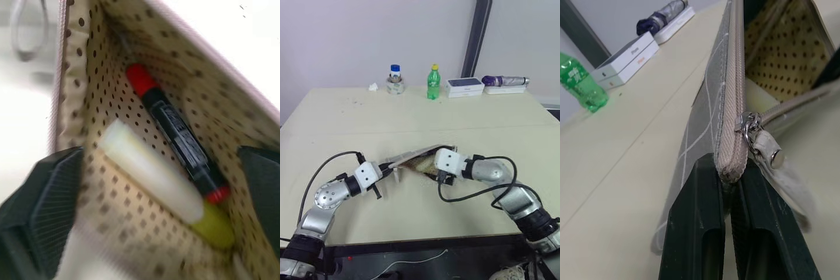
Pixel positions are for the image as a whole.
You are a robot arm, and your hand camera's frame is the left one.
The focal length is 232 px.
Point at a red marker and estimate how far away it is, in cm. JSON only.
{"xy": [179, 136], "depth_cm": 13.9}
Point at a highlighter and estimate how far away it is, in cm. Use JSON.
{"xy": [149, 175], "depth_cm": 13.0}
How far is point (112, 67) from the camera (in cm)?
13.5
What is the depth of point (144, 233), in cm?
11.0
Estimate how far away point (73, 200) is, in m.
0.084
